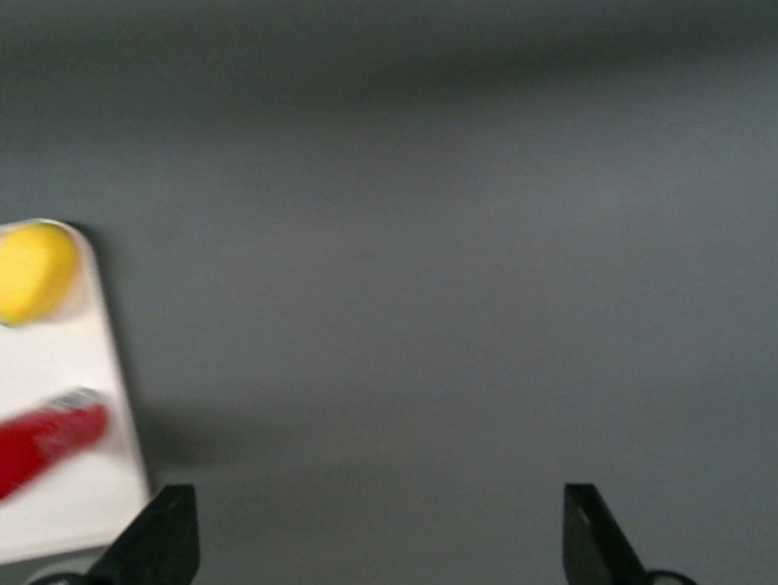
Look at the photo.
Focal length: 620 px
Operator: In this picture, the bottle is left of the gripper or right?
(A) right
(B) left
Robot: B
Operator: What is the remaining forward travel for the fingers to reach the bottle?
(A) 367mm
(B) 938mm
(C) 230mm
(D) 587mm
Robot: C
